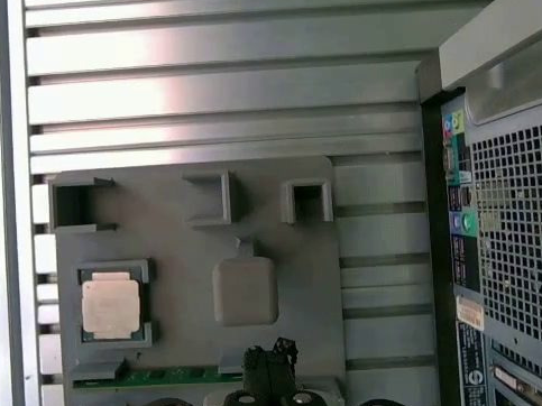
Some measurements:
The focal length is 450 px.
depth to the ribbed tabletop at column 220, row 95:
35 cm
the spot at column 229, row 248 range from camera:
34 cm
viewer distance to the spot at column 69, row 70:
34 cm
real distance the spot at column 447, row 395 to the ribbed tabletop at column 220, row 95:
28 cm
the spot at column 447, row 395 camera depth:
34 cm
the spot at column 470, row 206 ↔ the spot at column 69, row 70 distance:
32 cm
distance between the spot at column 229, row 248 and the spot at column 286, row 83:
14 cm
